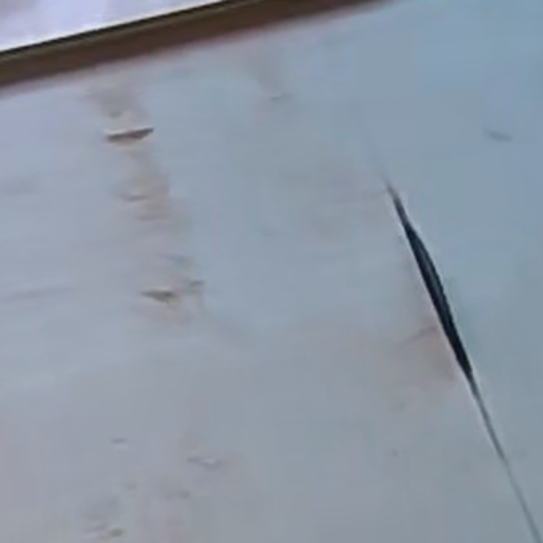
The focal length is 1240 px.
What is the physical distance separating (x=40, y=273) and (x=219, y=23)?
250 mm

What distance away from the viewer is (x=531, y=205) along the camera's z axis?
87.5cm

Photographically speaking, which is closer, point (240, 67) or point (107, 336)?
point (107, 336)

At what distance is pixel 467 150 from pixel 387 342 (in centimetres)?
17.1

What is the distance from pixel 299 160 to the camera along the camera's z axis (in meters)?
0.93

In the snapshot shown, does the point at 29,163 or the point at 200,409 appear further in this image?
the point at 29,163

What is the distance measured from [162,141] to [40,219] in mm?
108

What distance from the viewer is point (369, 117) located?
0.94m

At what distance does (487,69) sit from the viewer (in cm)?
94.6

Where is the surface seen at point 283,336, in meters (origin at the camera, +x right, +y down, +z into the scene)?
(0.008, 0.044, 0.843)

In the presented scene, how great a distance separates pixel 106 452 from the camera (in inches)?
31.72

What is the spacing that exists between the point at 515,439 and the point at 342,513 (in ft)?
0.40

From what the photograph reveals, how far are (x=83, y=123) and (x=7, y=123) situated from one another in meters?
0.06

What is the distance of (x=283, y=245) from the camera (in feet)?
2.92

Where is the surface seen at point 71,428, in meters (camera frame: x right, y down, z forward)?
(-0.131, 0.102, 0.815)

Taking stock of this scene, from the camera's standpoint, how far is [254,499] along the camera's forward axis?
78.3 cm

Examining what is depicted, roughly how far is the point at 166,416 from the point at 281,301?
116mm

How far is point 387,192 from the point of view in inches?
35.78

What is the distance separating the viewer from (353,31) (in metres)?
0.97

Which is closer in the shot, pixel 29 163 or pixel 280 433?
pixel 280 433

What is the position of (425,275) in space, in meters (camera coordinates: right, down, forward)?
(0.108, 0.003, 0.863)
